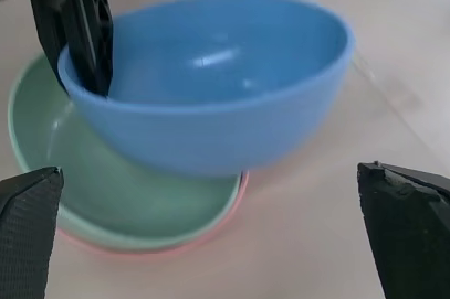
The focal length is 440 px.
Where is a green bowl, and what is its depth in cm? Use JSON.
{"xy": [122, 206], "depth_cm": 26.0}
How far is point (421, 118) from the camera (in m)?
0.356
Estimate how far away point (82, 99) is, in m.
0.190
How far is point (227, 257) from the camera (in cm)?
27.2
